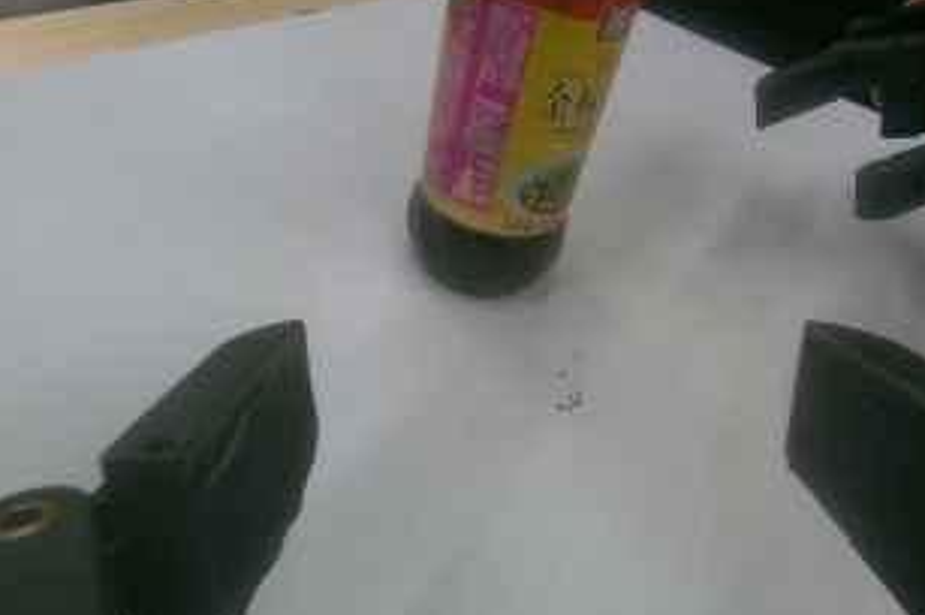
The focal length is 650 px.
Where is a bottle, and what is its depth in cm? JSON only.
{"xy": [537, 13], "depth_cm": 18.9}
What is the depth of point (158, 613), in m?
0.07
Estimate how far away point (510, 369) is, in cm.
24.6
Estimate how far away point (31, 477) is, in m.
0.18
